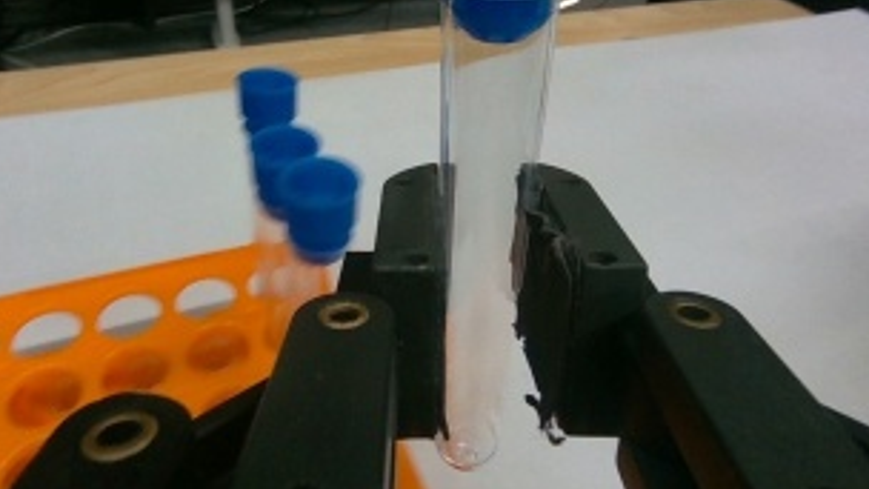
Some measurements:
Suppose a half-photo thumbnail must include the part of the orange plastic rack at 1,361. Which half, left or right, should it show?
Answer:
left
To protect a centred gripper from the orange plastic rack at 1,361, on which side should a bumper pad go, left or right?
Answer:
left
